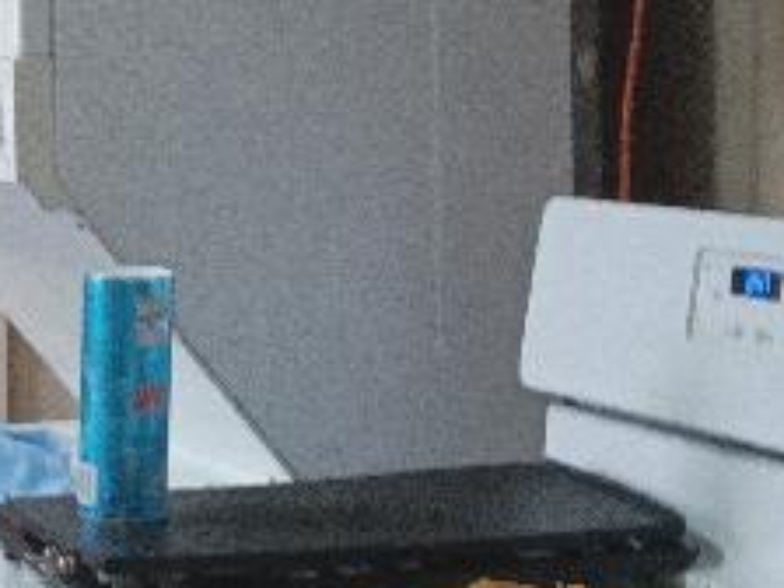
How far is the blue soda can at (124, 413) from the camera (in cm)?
233.8
